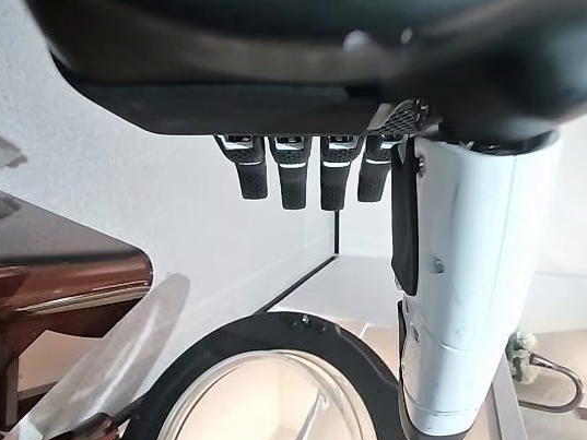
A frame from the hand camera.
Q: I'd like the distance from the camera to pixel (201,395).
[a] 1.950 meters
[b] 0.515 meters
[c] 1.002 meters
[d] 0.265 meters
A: [b]
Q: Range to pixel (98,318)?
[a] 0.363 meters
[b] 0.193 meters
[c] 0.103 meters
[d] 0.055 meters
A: [a]
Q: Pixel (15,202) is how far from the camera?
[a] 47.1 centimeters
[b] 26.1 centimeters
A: [a]
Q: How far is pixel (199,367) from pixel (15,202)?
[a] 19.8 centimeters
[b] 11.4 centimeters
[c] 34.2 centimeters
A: [c]
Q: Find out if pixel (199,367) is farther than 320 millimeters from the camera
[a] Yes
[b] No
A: [a]
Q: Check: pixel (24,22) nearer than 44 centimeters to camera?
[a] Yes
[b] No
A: [b]
